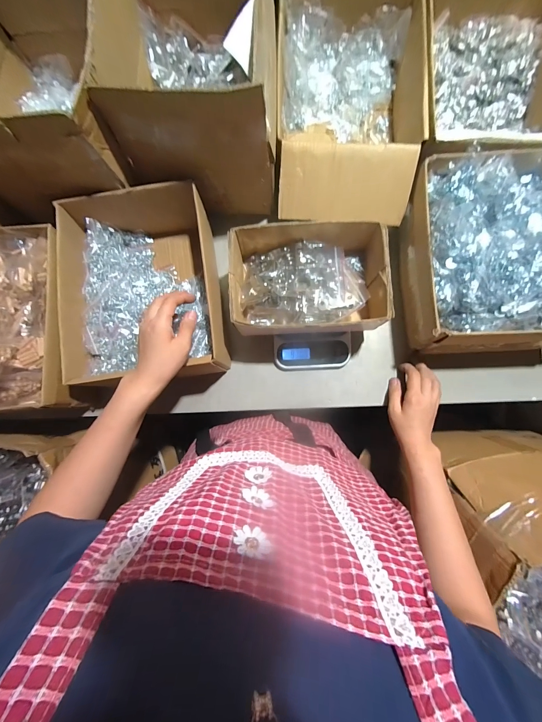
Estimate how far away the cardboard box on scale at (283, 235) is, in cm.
48.5
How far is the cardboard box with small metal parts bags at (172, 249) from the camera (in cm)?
49.7
